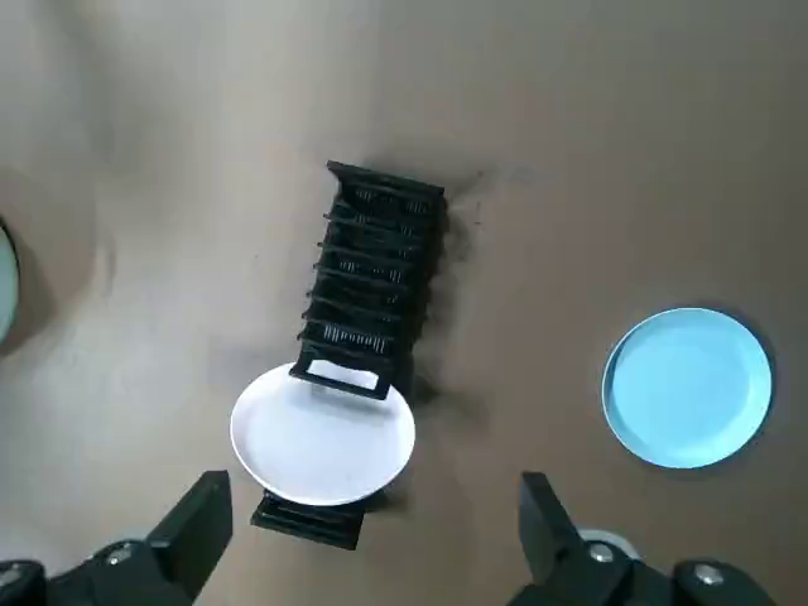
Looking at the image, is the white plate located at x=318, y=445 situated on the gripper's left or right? left
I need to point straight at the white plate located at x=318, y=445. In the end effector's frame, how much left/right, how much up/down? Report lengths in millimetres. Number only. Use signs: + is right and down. [-80, 125]
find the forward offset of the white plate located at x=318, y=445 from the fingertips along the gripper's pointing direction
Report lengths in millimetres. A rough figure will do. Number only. 325
